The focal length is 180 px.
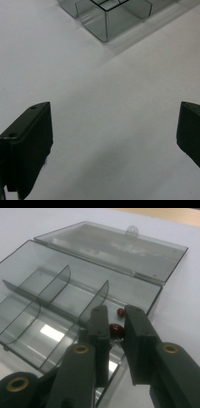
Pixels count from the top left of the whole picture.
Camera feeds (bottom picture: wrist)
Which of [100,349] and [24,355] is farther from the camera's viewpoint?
[24,355]

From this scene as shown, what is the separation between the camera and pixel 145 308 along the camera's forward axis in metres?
0.213

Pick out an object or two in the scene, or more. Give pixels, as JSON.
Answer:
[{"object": "clear divided box", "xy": [26, 291]}]

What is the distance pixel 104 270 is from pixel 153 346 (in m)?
0.146

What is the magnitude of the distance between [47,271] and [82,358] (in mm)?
220

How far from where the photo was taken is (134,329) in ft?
0.260

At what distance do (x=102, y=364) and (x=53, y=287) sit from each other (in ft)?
0.547

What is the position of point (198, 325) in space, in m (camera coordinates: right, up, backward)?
(0.108, -0.019, -0.197)

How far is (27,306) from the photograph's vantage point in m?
0.200

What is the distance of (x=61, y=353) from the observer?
0.589 feet

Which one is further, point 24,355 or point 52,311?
point 52,311

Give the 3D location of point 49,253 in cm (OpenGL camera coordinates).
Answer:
(-6.6, 7.2, -23.8)

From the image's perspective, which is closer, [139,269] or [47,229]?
[139,269]

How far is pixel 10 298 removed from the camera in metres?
0.239

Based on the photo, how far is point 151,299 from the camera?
0.219 metres

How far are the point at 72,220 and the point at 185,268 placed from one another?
8.67 inches

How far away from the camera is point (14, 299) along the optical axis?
23.7cm

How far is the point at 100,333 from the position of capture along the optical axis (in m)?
0.076
